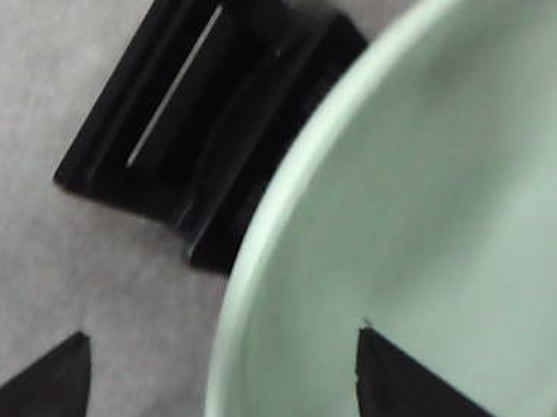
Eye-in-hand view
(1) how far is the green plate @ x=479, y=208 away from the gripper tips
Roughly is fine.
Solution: 0.09 m
